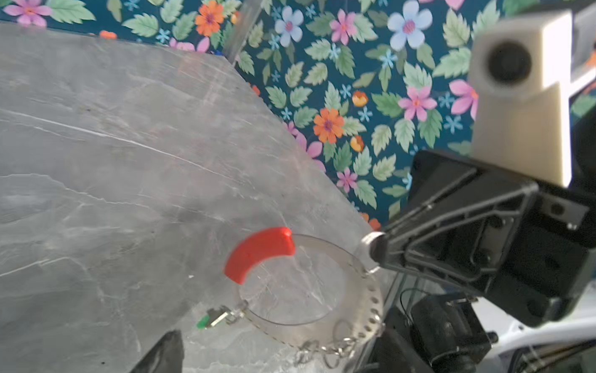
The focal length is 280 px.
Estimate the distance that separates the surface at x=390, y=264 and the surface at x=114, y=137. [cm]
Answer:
42.4 centimetres
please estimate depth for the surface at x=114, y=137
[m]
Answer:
0.403 metres
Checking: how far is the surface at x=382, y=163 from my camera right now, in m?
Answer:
0.711 metres
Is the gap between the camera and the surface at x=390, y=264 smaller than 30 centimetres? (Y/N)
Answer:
Y
